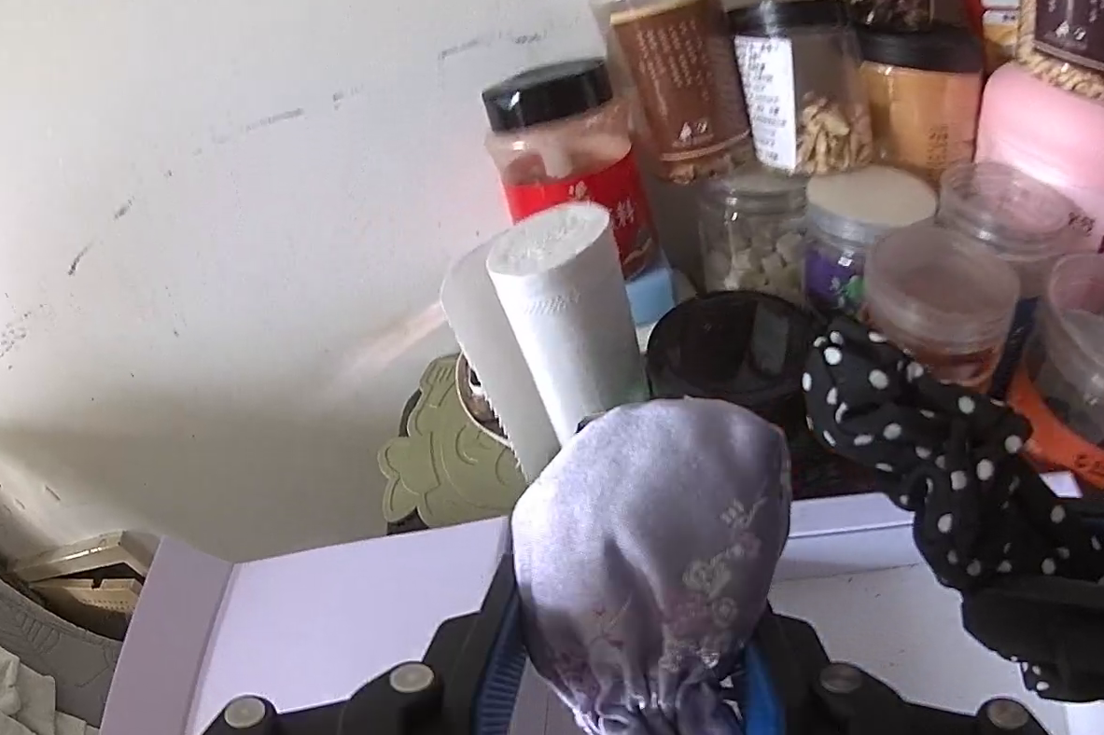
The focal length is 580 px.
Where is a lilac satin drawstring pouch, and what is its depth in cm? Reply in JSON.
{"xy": [649, 558], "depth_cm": 8.9}
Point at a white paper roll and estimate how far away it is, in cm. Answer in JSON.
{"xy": [562, 315], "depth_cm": 23.6}
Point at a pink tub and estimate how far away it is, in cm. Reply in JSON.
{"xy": [1070, 137], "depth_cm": 20.0}
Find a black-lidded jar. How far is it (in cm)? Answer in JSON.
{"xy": [729, 353], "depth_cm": 26.2}
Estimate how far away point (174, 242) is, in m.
0.322
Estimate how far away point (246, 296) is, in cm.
36.8
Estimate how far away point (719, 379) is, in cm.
25.3
